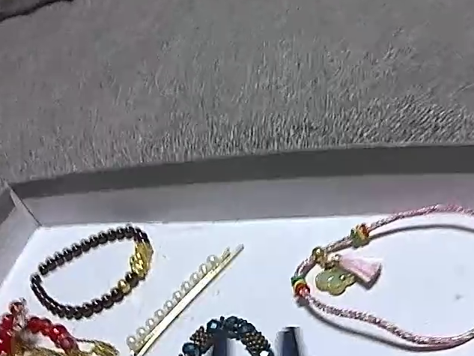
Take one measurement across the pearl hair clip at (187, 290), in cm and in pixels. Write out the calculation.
Physical size ≈ 6.2 cm
Opposite edges: (131, 351), (227, 248)
Apparent size = √((227 - 131)² + (351 - 248)²) = 141 px
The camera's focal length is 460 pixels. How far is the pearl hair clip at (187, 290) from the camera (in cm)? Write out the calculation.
Distance = focal length × physical size / apparent size = 460 × 6.2 / 141 = 20.2 cm
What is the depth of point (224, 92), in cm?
31.0
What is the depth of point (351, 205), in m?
0.194
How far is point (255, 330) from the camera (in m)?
0.175
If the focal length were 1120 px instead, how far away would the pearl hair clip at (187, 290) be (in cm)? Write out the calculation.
Distance = focal length × physical size / apparent size = 1120 × 6.2 / 141 = 49.2 cm
